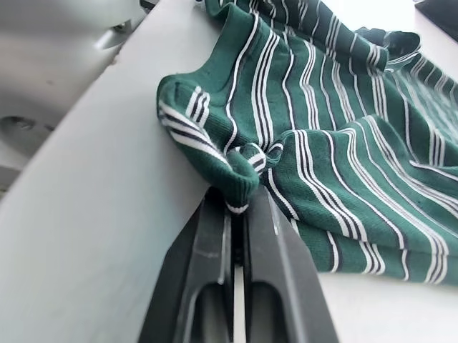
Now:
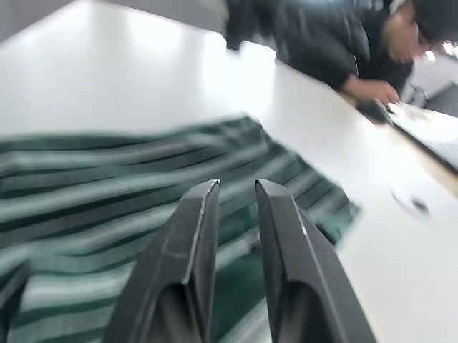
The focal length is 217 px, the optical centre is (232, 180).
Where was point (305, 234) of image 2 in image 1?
on the gripper
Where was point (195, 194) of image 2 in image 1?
moved
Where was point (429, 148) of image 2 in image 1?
out of view
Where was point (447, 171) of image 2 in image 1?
out of view
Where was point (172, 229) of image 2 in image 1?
on the gripper
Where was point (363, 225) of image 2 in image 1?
out of view
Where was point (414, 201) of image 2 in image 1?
out of view
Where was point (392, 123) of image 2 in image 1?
out of view
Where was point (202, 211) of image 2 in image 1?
moved
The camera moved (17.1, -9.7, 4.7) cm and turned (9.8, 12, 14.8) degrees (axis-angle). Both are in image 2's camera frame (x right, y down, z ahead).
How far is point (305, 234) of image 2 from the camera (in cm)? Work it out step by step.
In image 1: it moves with the camera, so can't triangulate
Estimated depth ≈ 6.2 cm
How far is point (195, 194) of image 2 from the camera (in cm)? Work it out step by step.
In image 1: it moved, so can't triangulate
Estimated depth ≈ 7.8 cm
